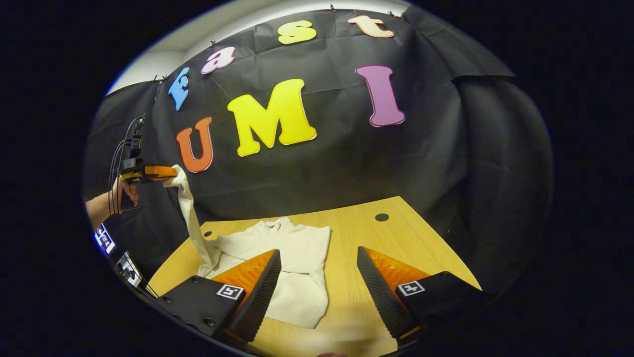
By my estimate, the point at (354, 139) is 0.632 m from the camera.
Weighing the point at (244, 70) against the point at (195, 169) for camera distance, the nearer is the point at (244, 70).
Between the point at (247, 272) and the point at (336, 68), the object deeper in the scene is the point at (336, 68).
Measured from the camera, the point at (370, 115) is 0.585 m away.
The distance of the point at (354, 139) from the point at (195, 169) is about 0.896 m.
The z-distance from the camera to the point at (342, 150) is 0.658 m.
